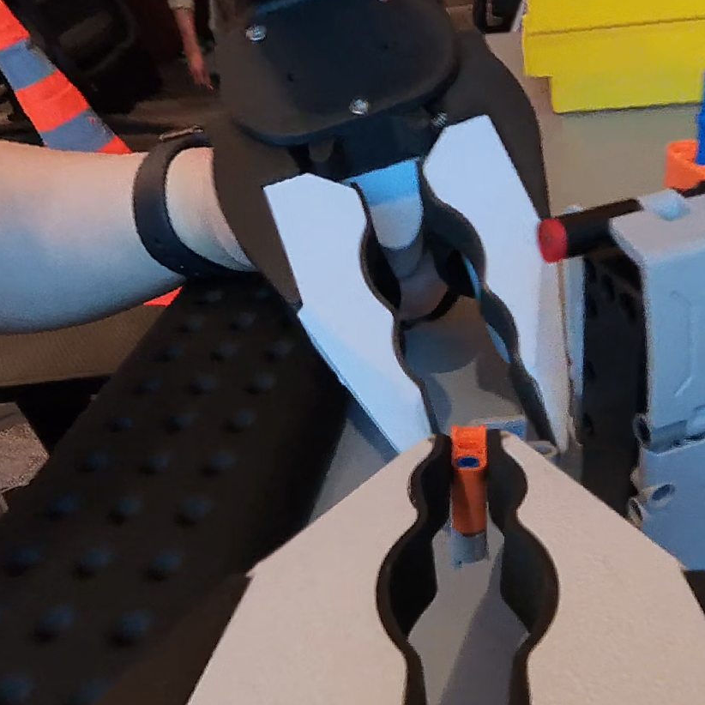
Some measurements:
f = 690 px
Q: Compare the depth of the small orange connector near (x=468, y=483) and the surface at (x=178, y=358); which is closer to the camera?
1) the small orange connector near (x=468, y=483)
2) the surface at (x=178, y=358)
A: 1)
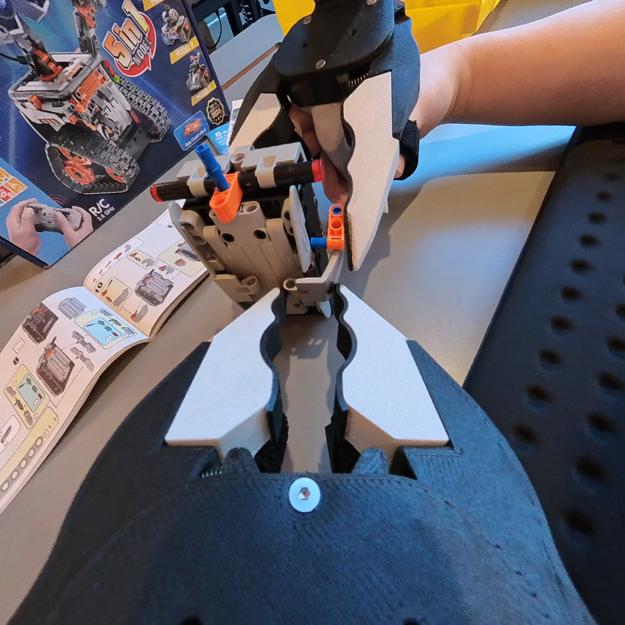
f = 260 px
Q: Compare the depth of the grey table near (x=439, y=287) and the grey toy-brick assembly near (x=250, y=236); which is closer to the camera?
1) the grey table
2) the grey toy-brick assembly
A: 2)
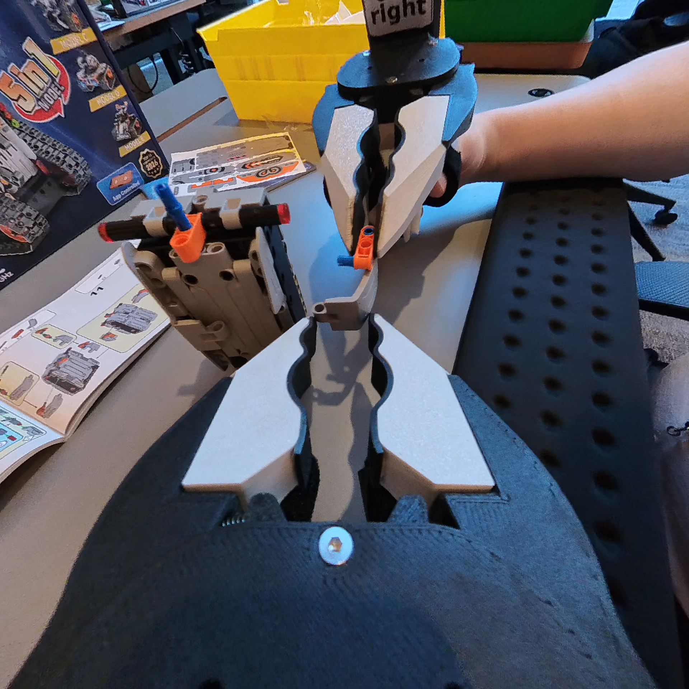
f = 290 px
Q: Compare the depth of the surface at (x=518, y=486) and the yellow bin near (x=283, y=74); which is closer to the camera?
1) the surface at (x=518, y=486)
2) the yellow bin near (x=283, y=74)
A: 1)
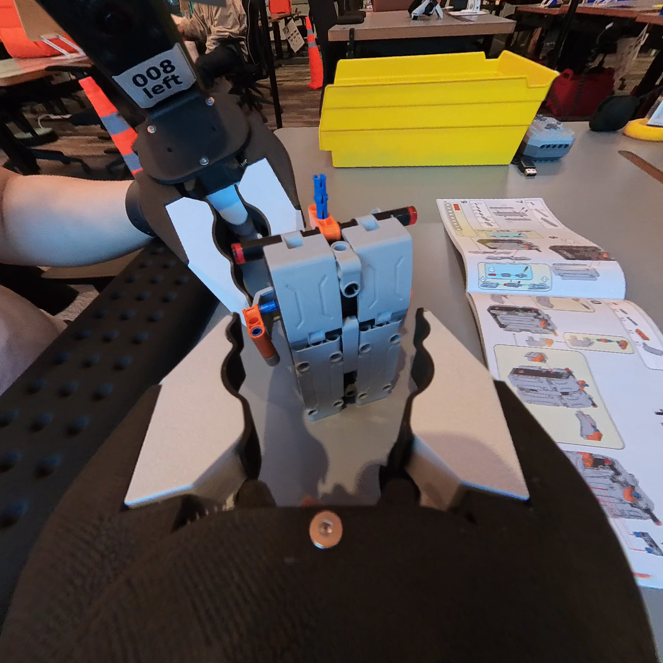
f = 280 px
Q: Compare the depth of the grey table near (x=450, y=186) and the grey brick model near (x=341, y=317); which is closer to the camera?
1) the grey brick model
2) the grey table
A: 1)
